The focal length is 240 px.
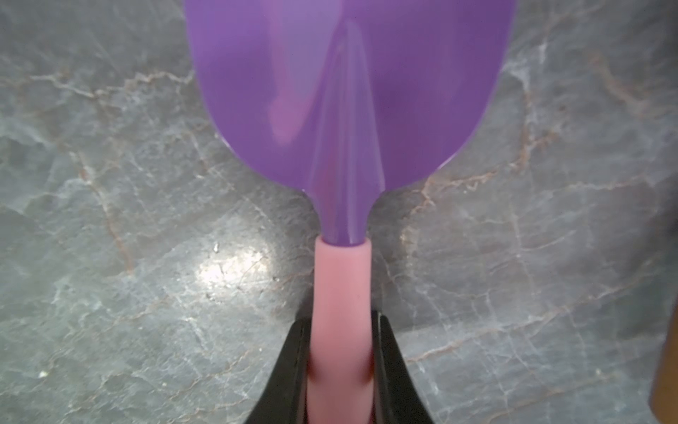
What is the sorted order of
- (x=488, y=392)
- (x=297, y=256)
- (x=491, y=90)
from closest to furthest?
(x=491, y=90) → (x=297, y=256) → (x=488, y=392)

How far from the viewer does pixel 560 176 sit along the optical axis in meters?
0.075

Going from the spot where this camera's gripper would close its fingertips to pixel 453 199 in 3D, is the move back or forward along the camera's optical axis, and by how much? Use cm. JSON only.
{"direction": "back", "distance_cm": 1.7}

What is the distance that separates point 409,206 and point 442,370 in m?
0.076

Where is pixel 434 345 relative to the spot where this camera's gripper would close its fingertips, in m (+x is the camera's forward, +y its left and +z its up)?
(0.004, -0.042, -0.004)

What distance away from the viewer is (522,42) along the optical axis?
6.3cm

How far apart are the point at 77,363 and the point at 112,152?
0.099 metres

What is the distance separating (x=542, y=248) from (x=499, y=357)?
0.050 m

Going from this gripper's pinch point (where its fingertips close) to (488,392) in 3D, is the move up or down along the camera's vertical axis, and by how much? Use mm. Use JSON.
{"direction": "down", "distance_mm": 29}

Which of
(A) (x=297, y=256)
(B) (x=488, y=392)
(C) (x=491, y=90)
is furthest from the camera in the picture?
(B) (x=488, y=392)

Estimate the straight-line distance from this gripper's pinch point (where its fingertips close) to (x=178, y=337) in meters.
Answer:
0.066

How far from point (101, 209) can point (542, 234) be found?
5.96 inches

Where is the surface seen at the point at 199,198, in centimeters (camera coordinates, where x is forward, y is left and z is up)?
(7.9, 4.5, 0.2)

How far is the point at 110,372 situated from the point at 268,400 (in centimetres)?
9.9

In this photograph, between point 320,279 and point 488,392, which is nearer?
point 320,279

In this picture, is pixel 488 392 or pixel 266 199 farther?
pixel 488 392

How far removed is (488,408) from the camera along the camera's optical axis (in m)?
0.113

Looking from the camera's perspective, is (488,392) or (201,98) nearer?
(201,98)

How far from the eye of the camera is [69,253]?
8.7 centimetres

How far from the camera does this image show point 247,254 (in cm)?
8.6

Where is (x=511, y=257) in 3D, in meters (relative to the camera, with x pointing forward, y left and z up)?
(0.085, -0.064, -0.017)

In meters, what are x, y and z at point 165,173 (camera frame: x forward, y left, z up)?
(0.076, 0.054, 0.010)

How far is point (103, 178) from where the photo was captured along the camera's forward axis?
0.077 metres

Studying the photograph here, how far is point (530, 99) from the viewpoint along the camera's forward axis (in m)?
0.068

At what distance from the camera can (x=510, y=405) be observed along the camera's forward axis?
11.2 centimetres

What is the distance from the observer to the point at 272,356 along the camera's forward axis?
0.103m

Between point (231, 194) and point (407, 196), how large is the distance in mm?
58
